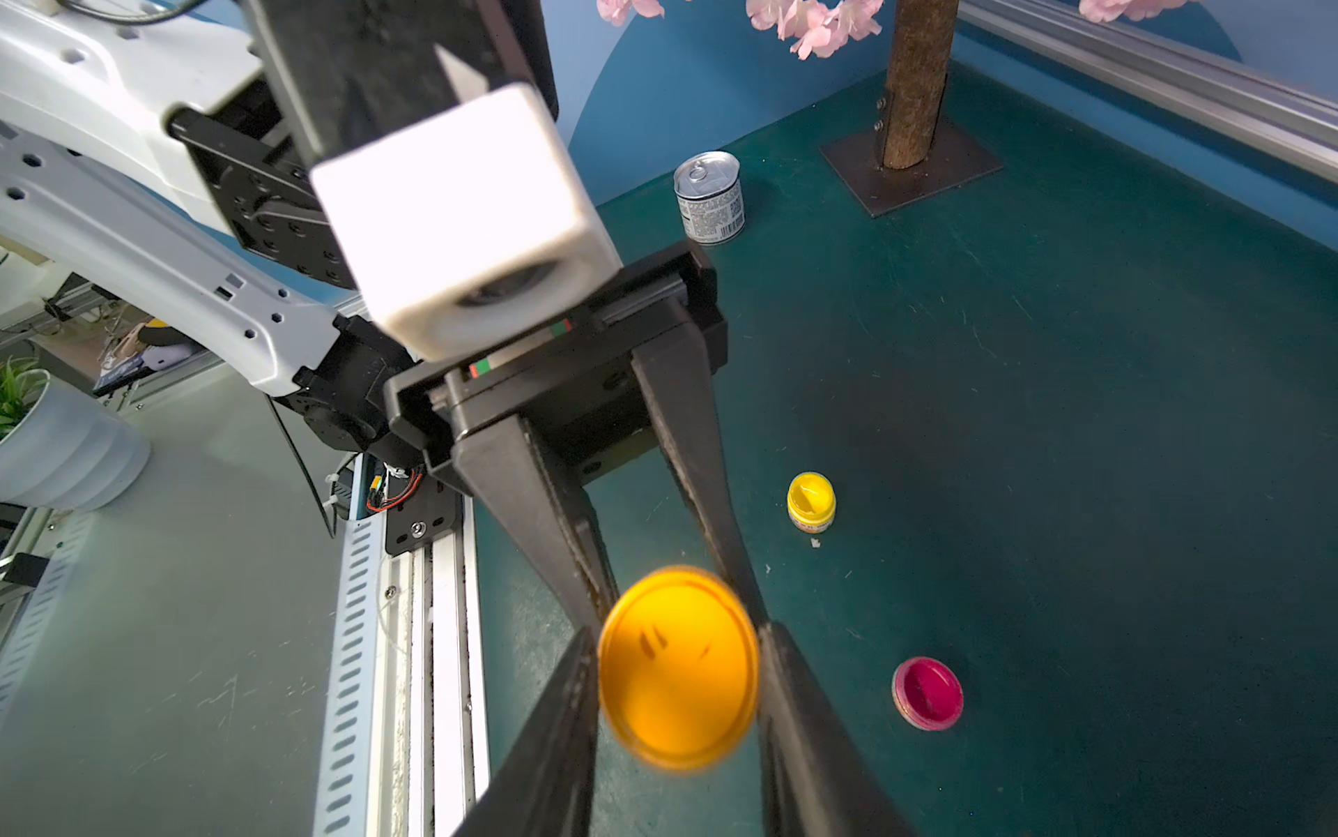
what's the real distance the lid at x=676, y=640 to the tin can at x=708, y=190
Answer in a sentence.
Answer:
The actual distance between the lid at x=676, y=640 and the tin can at x=708, y=190 is close to 0.486 m.
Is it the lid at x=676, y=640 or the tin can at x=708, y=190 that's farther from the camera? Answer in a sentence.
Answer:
When the lid at x=676, y=640 and the tin can at x=708, y=190 are compared by camera distance, the farther is the tin can.
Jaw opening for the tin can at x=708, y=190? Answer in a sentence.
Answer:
The physical width of the tin can at x=708, y=190 comes out to 0.068 m.
